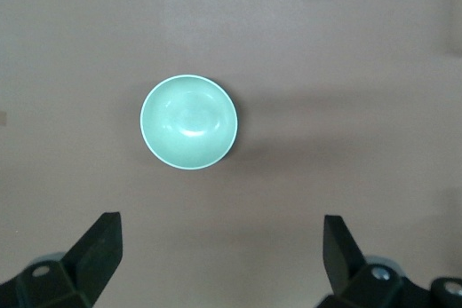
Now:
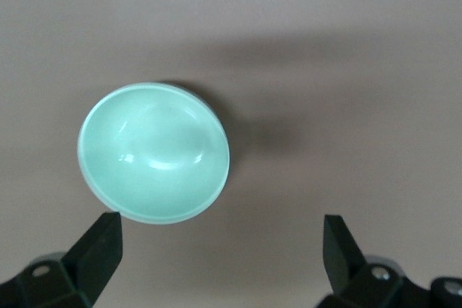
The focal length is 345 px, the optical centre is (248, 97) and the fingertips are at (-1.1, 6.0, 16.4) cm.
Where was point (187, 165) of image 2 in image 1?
[207, 133]
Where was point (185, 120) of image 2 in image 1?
[208, 103]
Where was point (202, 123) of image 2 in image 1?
[219, 105]
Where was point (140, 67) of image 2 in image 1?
[180, 69]
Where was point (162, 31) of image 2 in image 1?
[195, 45]
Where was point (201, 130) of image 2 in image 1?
[218, 110]
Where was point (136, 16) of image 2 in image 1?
[178, 35]
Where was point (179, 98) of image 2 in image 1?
[206, 86]
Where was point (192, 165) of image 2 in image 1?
[211, 133]
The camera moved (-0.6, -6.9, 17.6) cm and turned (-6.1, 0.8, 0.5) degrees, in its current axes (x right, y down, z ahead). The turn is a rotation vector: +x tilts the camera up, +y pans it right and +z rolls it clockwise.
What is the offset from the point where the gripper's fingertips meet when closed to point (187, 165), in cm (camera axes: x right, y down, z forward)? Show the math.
Match in image 1: (207, 133)
Lens distortion: small
Without the rotation = (207, 133) rotated by (6.1, -0.8, -0.5) degrees = (202, 97)
Disparity in y = 97 − 165 = -68 px
Pixels from centre = 97 − 97 = 0 px
Depth = (focal length × move down − pixels from centre × move ahead) ÷ disparity = (345 × (-6.9) − 0 × 17.6) ÷ (-68) = (-2380.5 − 0) ÷ (-68) = -2380.5 ÷ (-68) = 35.0 cm
Right of the camera = (x − centre x) × depth ÷ focal length = (187 − 248) × 35.0 ÷ 345 = -6.2 cm
Down from the camera = (y − centre y) × depth ÷ focal length = (165 − 97) × 35.0 ÷ 345 = 6.9 cm
Offset = (right, down, depth) − fingertips = (-6.2, 6.9, 35.0) − (-1.1, 6.0, 16.4) = (-5.1, 0.9, 18.6) cm
Would the fingertips close on that exact spot? no
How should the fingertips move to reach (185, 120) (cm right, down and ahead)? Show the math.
Match in image 1: (208, 103)
Lens distortion: small
Without the rotation = (208, 103) rotated by (6.1, -0.8, -0.5) degrees = (203, 67)
Disparity in y = 67 − 120 = -53 px
Pixels from centre = 67 − 97 = -30 px
Depth = (focal length × move down − pixels from centre × move ahead) ÷ disparity = (345 × (-6.9) − (-30) × 17.6) ÷ (-53) = (-2380.5 − (-528)) ÷ (-53) = -1852.5 ÷ (-53) = 35.0 cm
Right of the camera = (x − centre x) × depth ÷ focal length = (185 − 248) × 35.0 ÷ 345 = -6.4 cm
Down from the camera = (y − centre y) × depth ÷ focal length = (120 − 97) × 35.0 ÷ 345 = 2.3 cm
Offset = (right, down, depth) − fingertips = (-6.4, 2.3, 35.0) − (-1.1, 6.0, 16.4) = (-5.3, -3.7, 18.6) cm
Would the fingertips close on that exact spot? no
